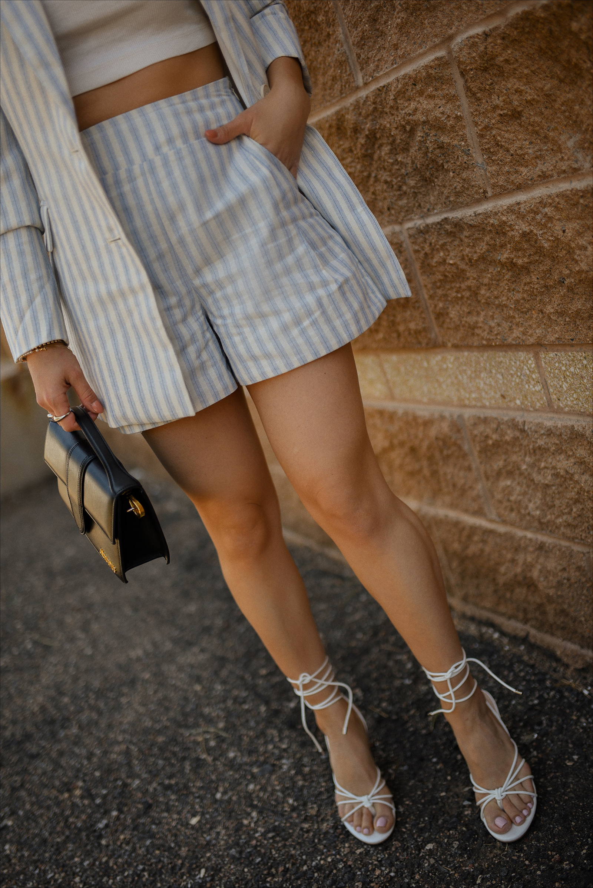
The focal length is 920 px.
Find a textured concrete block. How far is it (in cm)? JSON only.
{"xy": [406, 145], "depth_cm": 118.7}
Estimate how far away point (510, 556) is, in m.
1.357
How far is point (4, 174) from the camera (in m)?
0.973
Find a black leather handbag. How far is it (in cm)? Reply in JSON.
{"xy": [103, 497], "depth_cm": 99.6}
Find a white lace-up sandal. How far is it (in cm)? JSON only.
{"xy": [513, 767], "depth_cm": 111.1}
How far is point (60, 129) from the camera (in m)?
0.927
